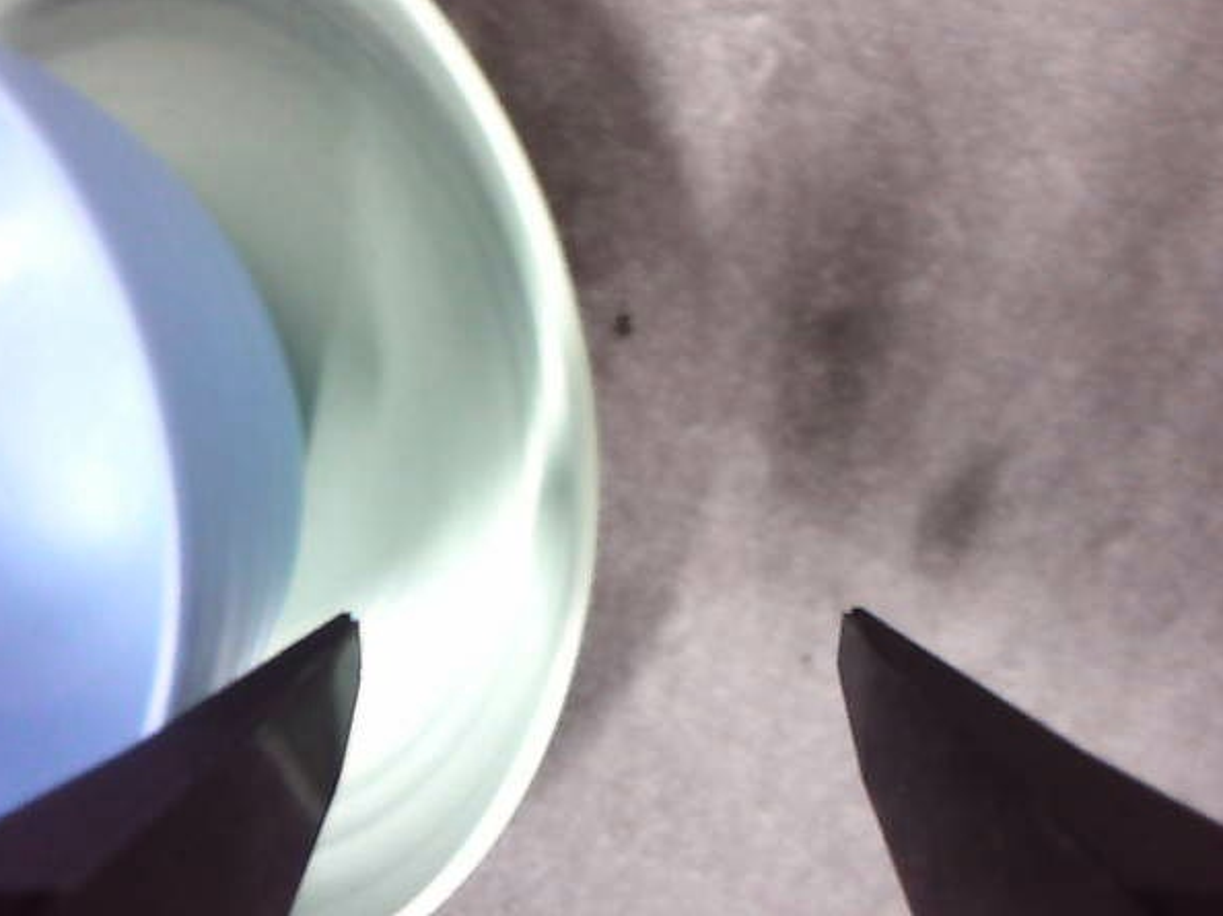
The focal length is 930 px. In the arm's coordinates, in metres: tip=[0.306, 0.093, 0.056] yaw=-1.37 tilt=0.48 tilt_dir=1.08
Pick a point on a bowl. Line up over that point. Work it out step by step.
Bowl: pixel (116, 427)
Spot straight below the gripper: (670, 589)
Offset right in the image ≈ -0.109 m
Offset up in the image ≈ 0.022 m
Image right, in the arm's axes = (cos(yaw), sin(yaw)) = (cos(-1.37), sin(-1.37)) = (0.199, -0.980)
Image up, in the arm's axes = (-sin(yaw), cos(yaw)) = (0.980, 0.199)
Move = offset right * image right + offset up * image up = -0.109 * (0.199, -0.980) + 0.022 * (0.980, 0.199) = (0.000, 0.111) m
Goal = tip + move = (0.306, 0.093) + (0.000, 0.111) = (0.306, 0.204) m
Length of the move = sqrt(0.000^2 + 0.111^2) = 0.111 m
Lined up already (within 0.02 m)? 0.111 >= 0.02, so no
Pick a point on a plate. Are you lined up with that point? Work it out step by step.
Plate: pixel (281, 62)
Spot straight below the gripper: (670, 589)
Offset right in the image ≈ -0.069 m
Offset up in the image ≈ 0.087 m
Image right, in the arm's axes = (cos(yaw), sin(yaw)) = (cos(-1.37), sin(-1.37)) = (0.199, -0.980)
Image up, in the arm's axes = (-sin(yaw), cos(yaw)) = (0.980, 0.199)
Move = offset right * image right + offset up * image up = -0.069 * (0.199, -0.980) + 0.087 * (0.980, 0.199) = (0.072, 0.085) m
Goal = tip + move = (0.306, 0.093) + (0.072, 0.085) = (0.378, 0.178) m
Length of the move = sqrt(0.072^2 + 0.085^2) = 0.111 m
Lined up (within 0.02 m)? 0.111 >= 0.02, so no
